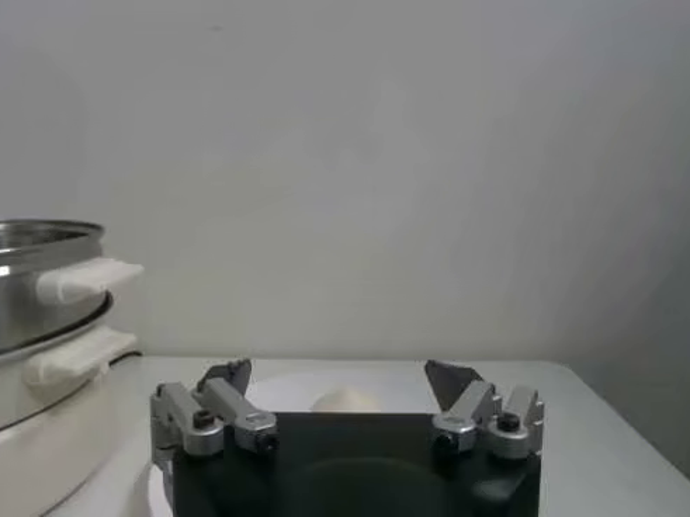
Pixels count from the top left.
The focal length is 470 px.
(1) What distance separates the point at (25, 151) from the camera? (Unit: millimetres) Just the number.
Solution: 643
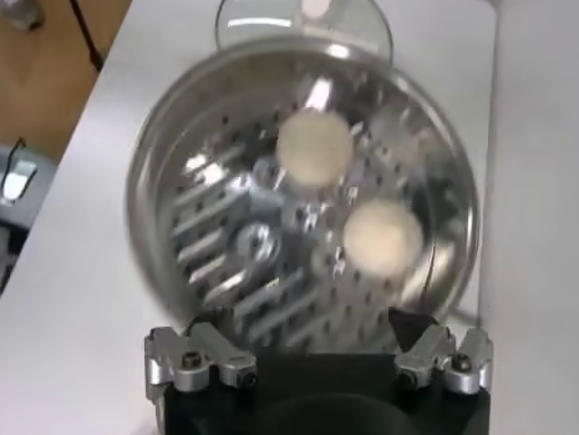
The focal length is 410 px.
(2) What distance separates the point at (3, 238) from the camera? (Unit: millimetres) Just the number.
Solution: 943
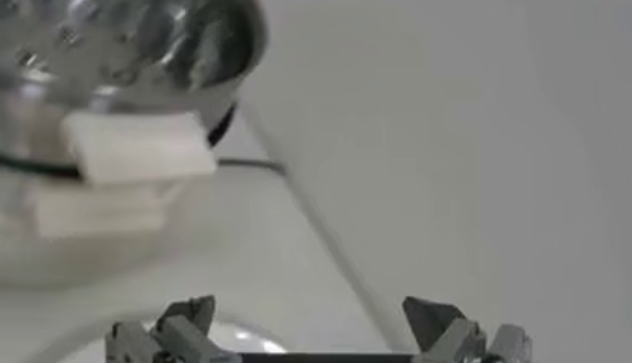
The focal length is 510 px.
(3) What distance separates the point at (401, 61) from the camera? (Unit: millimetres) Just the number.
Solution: 542
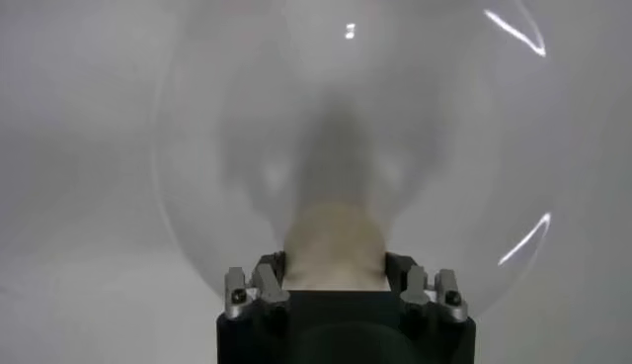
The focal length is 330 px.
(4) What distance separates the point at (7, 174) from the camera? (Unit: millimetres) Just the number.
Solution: 252
